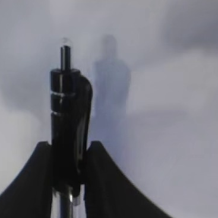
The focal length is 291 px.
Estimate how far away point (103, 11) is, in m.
0.135
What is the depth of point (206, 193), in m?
0.162
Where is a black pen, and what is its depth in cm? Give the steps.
Location: (67, 107)
Endpoints: (51, 144), (87, 143)
Apparent span = √((87 − 51)² + (144 − 143)²) = 36 px
Real span ≈ 1.4 cm
Distance from the camera = focal length × real span ÷ apparent span = 291 × 1.4 ÷ 36 = 11.3 cm
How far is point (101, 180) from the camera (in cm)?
8.7
